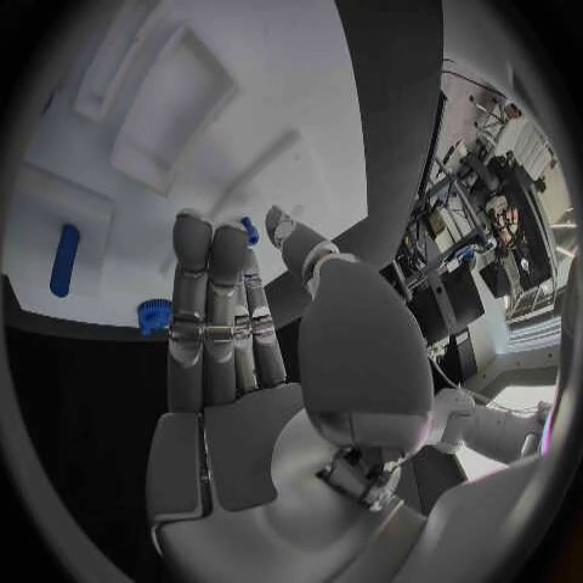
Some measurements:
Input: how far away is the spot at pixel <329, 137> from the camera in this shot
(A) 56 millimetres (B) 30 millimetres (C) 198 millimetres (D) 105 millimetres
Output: D
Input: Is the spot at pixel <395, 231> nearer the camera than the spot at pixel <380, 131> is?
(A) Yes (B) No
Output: B
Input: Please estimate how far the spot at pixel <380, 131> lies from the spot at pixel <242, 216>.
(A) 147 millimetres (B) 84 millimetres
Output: A
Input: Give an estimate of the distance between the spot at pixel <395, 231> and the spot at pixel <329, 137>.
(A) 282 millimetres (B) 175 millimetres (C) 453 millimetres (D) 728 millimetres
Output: A
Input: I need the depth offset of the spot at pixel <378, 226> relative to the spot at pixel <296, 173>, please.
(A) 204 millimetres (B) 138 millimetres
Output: B
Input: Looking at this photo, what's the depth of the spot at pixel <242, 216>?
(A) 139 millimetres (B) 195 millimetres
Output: A
